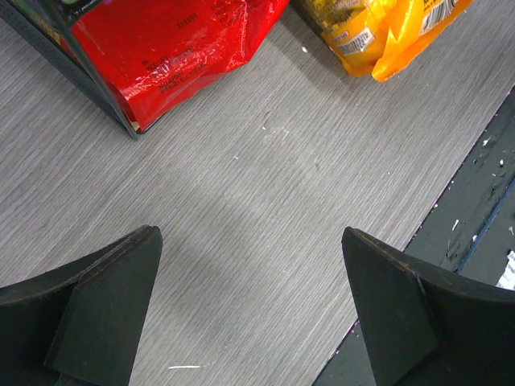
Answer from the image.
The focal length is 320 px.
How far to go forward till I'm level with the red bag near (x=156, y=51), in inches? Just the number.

3.7

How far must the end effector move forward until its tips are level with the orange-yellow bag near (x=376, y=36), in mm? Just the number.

151

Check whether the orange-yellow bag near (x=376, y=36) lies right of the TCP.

Yes

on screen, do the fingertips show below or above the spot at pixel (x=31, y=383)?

Above

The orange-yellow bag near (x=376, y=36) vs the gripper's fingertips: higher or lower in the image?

Higher

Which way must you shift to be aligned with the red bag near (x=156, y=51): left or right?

left

